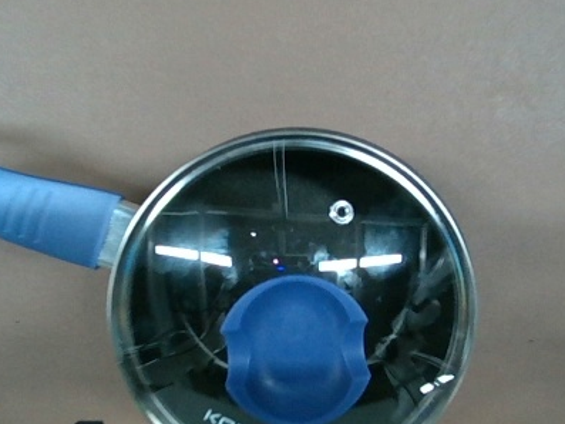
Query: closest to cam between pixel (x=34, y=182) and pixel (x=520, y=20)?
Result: pixel (x=34, y=182)
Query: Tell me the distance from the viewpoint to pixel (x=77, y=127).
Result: 33.3 cm
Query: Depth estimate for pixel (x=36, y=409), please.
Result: 35.3 cm
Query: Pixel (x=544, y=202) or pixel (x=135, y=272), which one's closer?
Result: pixel (x=135, y=272)
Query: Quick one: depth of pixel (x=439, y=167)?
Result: 33.5 cm
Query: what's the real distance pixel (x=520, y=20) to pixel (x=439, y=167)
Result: 9.7 cm
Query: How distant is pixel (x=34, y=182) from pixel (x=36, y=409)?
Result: 18.0 cm
